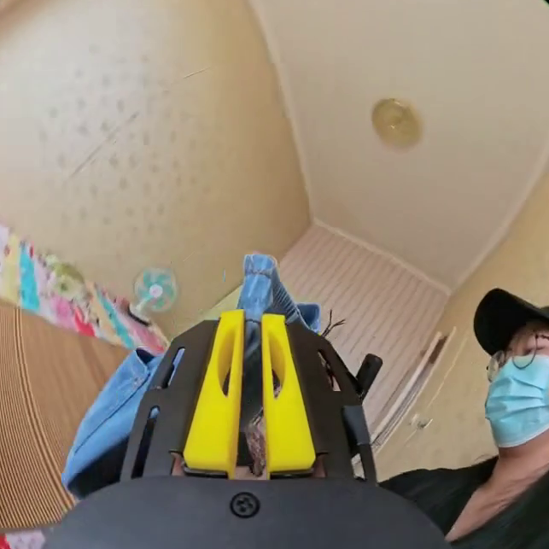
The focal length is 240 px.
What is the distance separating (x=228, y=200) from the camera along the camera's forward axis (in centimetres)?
202.0

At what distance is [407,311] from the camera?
8.328ft

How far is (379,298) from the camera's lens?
266.2cm

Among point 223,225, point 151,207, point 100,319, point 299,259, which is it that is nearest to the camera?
point 100,319

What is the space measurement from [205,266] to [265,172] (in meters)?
1.052

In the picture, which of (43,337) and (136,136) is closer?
(43,337)

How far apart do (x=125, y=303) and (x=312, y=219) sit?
8.154 ft

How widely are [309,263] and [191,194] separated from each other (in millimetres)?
1720

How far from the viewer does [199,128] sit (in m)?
1.514

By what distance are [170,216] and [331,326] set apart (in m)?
1.849

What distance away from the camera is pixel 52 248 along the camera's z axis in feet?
3.439

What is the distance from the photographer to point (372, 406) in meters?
2.141

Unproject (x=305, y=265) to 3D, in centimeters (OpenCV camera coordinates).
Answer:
(38.1, -12.2, 300.3)

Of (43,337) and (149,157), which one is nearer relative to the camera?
(43,337)

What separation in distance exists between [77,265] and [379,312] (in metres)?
2.831

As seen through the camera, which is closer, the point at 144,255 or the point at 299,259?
the point at 144,255

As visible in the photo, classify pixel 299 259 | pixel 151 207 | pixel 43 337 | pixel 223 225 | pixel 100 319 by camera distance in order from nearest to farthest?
pixel 43 337 → pixel 100 319 → pixel 151 207 → pixel 223 225 → pixel 299 259

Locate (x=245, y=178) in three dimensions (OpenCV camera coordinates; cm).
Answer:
(-24.3, -84.9, 206.3)

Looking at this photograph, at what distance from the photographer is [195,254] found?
1.983 metres

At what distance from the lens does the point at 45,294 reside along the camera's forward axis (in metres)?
0.767

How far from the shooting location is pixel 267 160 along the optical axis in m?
2.176

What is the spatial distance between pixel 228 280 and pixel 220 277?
131 mm

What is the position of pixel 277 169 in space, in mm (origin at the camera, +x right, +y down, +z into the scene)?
(44, -1052, 2329)
